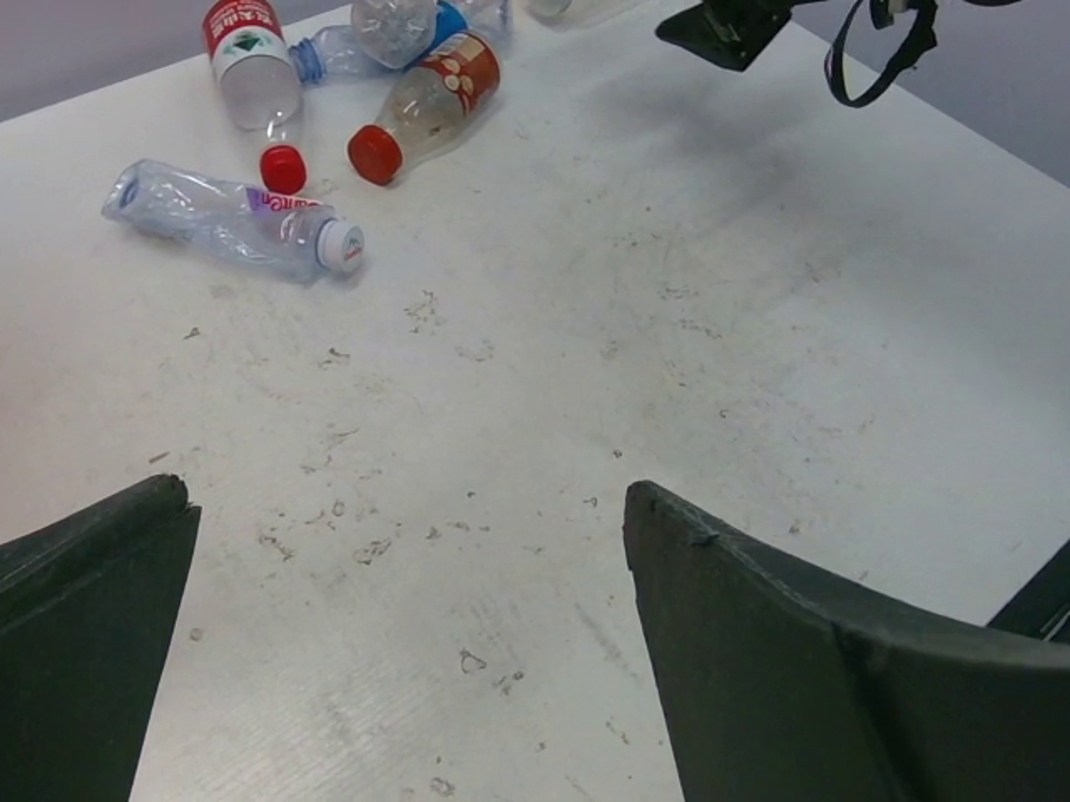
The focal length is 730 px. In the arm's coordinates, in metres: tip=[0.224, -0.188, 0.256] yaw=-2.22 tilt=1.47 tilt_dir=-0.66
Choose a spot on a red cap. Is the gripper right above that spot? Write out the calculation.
Red cap: at (377, 154)
Spot straight below the gripper: (392, 720)
Offset right in the picture ≈ -0.025 m
Offset up in the picture ≈ 0.380 m
Picture right, in the arm's axes = (cos(yaw), sin(yaw)) = (cos(-2.22), sin(-2.22)) = (-0.605, -0.797)
Picture up, in the arm's axes = (-sin(yaw), cos(yaw)) = (0.797, -0.605)
Move = offset right × picture right + offset up × picture up = -0.025 × (-0.605, -0.797) + 0.380 × (0.797, -0.605) = (0.318, -0.210) m
Goal = tip + move = (0.224, -0.188) + (0.318, -0.210) = (0.542, -0.398) m
Distance to move = √(0.318² + (-0.210)²) = 0.381 m
Lined up (within 0.02 m)? 0.381 ≥ 0.02, so no
